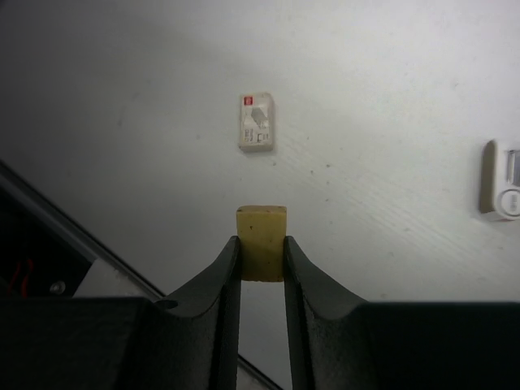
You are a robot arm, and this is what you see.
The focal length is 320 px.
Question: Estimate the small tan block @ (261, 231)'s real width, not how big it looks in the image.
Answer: 0.019 meters.

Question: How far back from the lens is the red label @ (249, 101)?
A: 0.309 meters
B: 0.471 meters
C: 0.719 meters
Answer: A

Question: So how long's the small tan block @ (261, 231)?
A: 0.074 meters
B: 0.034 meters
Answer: B

